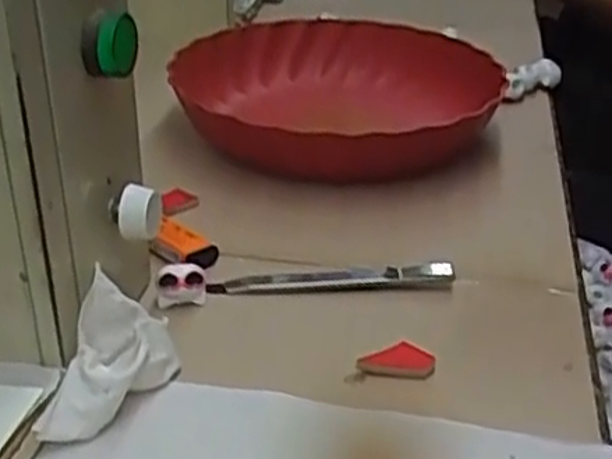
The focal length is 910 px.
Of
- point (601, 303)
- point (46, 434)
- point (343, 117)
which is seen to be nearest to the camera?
point (46, 434)

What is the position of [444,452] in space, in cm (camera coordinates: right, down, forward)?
(5.8, 9.4, 37.8)

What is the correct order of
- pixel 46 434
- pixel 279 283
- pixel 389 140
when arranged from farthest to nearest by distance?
1. pixel 389 140
2. pixel 279 283
3. pixel 46 434

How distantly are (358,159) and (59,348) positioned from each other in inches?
9.36

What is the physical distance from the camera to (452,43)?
659 mm

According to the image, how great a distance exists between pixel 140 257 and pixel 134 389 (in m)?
0.10

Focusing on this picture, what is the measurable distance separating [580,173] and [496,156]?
0.35 m

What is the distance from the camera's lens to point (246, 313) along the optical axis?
18.87 inches

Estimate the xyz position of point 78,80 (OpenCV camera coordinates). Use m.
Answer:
(-0.093, -0.061, 0.375)

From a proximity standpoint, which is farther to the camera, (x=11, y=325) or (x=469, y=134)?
(x=469, y=134)

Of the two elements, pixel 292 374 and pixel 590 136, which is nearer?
pixel 292 374

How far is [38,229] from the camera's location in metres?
0.36

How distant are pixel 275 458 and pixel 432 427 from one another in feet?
0.23

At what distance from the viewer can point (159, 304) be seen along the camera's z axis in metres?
0.47

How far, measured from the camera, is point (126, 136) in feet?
1.41

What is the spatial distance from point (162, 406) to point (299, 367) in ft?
0.34

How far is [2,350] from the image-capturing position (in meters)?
0.39

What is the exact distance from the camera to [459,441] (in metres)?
0.38

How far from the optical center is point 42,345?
1.265 ft

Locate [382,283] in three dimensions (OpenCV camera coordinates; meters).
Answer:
(0.041, 0.029, 0.479)

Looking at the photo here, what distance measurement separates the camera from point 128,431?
0.39 meters

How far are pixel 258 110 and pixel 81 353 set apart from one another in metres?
0.36

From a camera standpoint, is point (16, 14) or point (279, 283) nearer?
point (16, 14)
